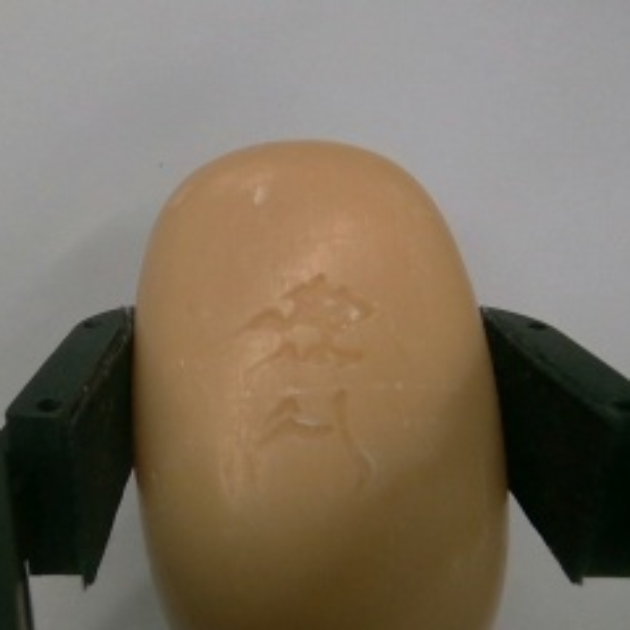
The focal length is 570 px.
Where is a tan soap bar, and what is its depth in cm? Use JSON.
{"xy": [321, 465], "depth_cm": 7.3}
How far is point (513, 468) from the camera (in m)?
0.09
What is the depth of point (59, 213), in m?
0.17
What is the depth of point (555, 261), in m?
0.16
